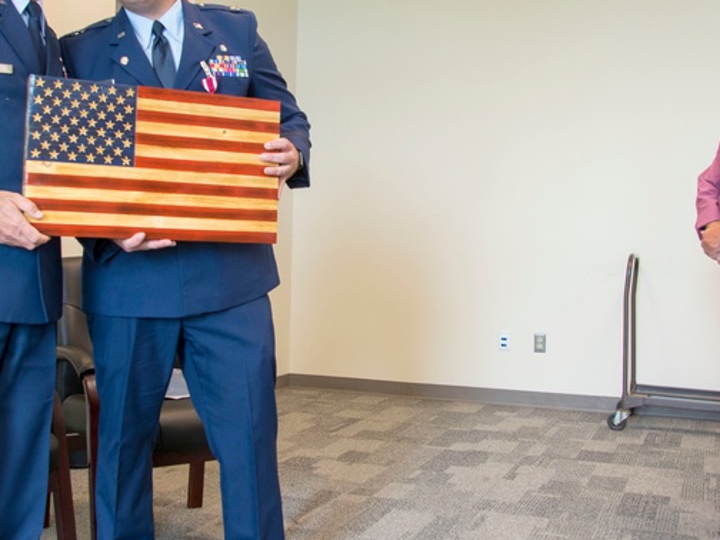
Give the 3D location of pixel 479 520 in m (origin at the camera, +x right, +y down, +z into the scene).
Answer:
(0.41, 0.85, 2.98)

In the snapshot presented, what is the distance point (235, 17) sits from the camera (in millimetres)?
2247

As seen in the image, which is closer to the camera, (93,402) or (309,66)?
(93,402)

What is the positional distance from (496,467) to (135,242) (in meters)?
2.31

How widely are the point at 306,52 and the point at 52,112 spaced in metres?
4.22

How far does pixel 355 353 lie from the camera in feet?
18.7

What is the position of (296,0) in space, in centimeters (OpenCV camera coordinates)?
(-41, -179, 589)

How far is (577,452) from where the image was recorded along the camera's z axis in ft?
13.3

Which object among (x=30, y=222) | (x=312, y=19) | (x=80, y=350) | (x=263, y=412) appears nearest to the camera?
(x=30, y=222)

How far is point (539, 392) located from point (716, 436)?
1.14m

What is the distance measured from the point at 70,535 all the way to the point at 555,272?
3.47 meters

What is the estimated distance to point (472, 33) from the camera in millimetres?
5375

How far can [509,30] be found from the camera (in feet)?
17.3

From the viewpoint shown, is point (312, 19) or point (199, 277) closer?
point (199, 277)

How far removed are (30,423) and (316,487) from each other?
159 cm

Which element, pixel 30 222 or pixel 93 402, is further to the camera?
pixel 93 402

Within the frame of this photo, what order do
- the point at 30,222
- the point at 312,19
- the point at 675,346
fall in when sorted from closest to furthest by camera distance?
the point at 30,222 < the point at 675,346 < the point at 312,19

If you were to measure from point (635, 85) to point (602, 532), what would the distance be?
2.93 meters

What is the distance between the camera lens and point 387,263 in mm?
5608

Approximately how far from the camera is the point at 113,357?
2.08 m

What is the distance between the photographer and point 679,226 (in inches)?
190

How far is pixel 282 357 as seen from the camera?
5849 millimetres

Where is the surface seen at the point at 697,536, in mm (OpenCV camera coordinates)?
(1106, 871, 2822)
